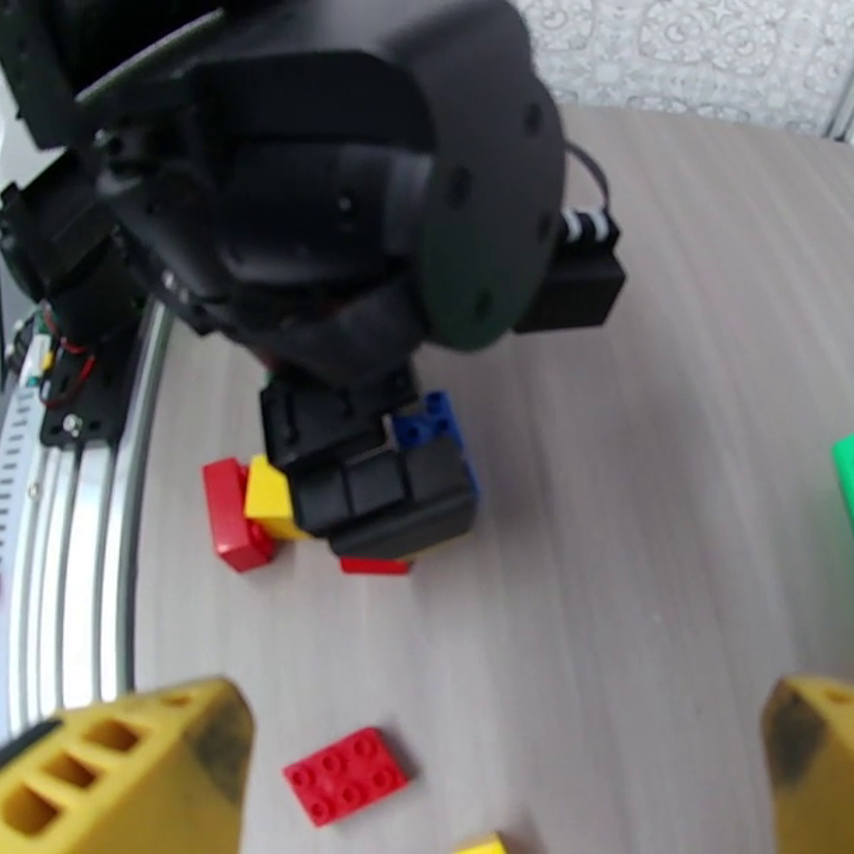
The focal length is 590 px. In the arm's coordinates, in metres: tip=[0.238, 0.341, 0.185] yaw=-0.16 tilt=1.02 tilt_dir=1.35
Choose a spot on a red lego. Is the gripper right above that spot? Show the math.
Red lego: pixel (350, 776)
Going straight down, the gripper lands at: (484, 740)
Offset right in the picture ≈ -0.057 m
Offset up in the picture ≈ -0.020 m
Picture right, in the arm's axes = (cos(yaw), sin(yaw)) = (cos(-0.16), sin(-0.16)) = (0.987, -0.159)
Picture up, in the arm's axes = (-sin(yaw), cos(yaw)) = (0.159, 0.987)
Move = offset right × picture right + offset up × picture up = -0.057 × (0.987, -0.159) + (-0.020) × (0.159, 0.987) = (-0.059, -0.011) m
New position = tip + move = (0.238, 0.341) + (-0.059, -0.011) = (0.179, 0.330) m
Length of the move = √((-0.059)² + (-0.011)²) = 0.060 m
Lined up (within 0.02 m)? 0.060 ≥ 0.02, so no
